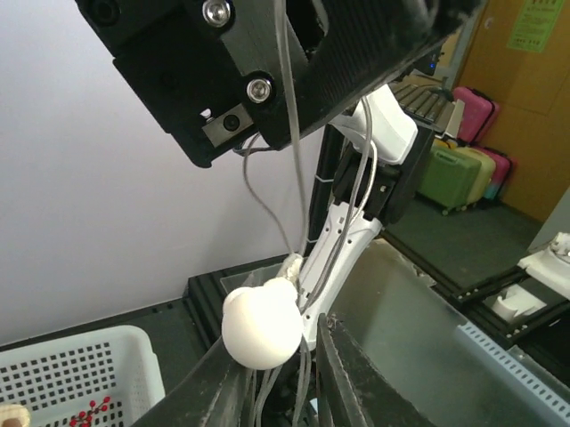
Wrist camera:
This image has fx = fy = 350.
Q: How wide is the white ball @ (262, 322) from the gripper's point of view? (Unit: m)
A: Roughly 0.018m
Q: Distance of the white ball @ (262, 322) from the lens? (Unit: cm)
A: Roughly 7.2cm
